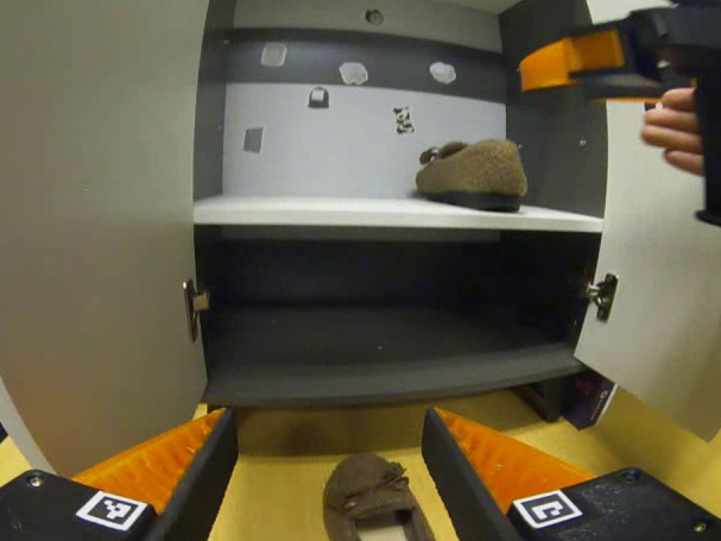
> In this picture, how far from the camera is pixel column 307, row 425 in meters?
0.456 m
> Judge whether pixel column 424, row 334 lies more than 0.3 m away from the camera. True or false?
true
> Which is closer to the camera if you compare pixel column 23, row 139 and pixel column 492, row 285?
pixel column 23, row 139
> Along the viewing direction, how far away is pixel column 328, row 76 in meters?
0.516 m
